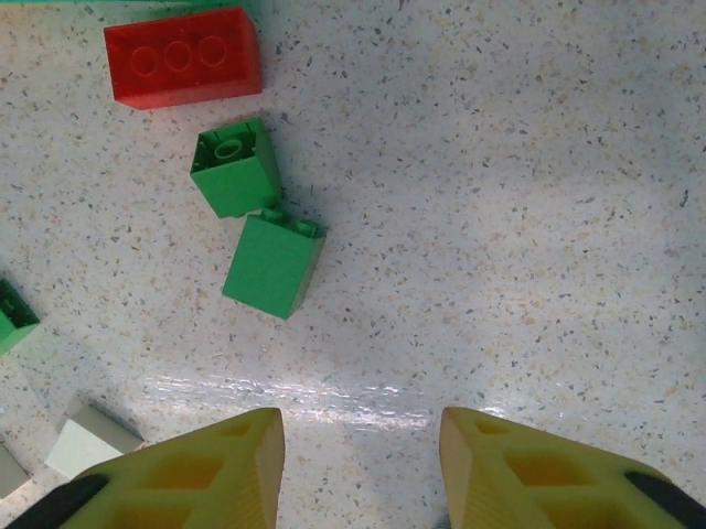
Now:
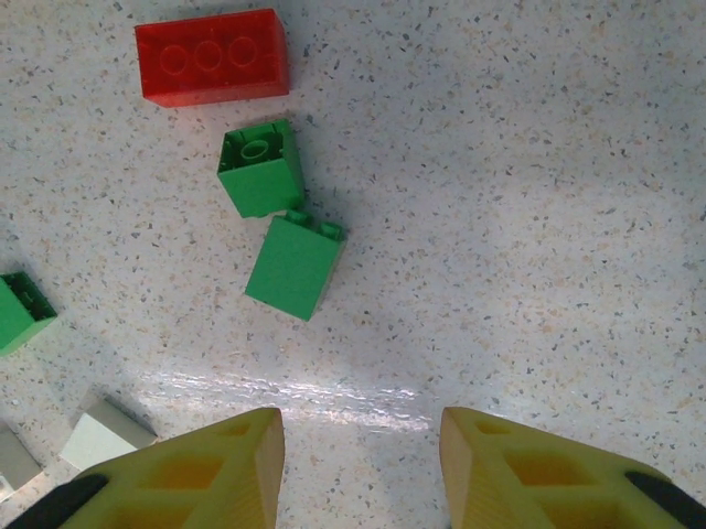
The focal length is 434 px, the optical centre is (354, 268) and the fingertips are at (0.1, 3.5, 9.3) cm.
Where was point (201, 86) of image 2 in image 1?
[173, 87]
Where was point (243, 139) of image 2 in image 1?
[217, 139]
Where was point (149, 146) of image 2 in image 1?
[125, 149]
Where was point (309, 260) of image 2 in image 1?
[287, 259]
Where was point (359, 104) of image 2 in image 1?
[333, 100]
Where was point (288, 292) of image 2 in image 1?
[268, 292]
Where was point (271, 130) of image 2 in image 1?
[245, 129]
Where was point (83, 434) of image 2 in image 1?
[68, 441]
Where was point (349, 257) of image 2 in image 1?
[328, 254]
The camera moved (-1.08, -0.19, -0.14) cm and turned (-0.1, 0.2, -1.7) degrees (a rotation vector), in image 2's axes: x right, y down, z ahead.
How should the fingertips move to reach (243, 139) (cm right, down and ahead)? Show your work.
Match in image 1: (217, 139)
Lens distortion: small
Without the rotation = (217, 139) rotated by (0.1, -0.2, 1.7) degrees = (219, 134)
Parallax in x = 219 − 243 = -24 px
Pixels from centre = 219 − 354 = -135 px
Depth = (focal length × move right − pixels from centre × move ahead) / parallax = (434 × (-1.08) − (-135) × (-0.14)) / (-24) = (-468.72 − 18.9) / (-24) = -487.62 / (-24) = 20.3 cm
Right of the camera = (x − centre x) × depth / focal length = (243 − 354) × 20.3 / 434 = -5.2 cm
Down from the camera = (y − centre y) × depth / focal length = (139 − 268) × 20.3 / 434 = -6.0 cm
Offset = (right, down, depth) − fingertips = (-5.2, -6.0, 20.3) − (0.1, 3.5, 9.3) = (-5.3, -9.5, 11.0) cm
Between the fingers? no
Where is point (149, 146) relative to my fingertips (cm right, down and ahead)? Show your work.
Match in image 1: (125, 149)
Lens distortion: small
Without the rotation = (125, 149) rotated by (0.1, -0.2, 1.7) degrees = (127, 141)
Parallax in x = 127 − 149 = -22 px
Pixels from centre = 127 − 354 = -227 px
Depth = (focal length × move right − pixels from centre × move ahead) / parallax = (434 × (-1.08) − (-227) × (-0.14)) / (-22) = (-468.72 − 31.78) / (-22) = -500.5 / (-22) = 22.8 cm
Right of the camera ≈ -10.9 cm
Down from the camera ≈ -6.5 cm
Offset = (right, down, depth) − fingertips = (-10.9, -6.5, 22.8) − (0.1, 3.5, 9.3) = (-11.0, -10.0, 13.5) cm
Between the fingers? no
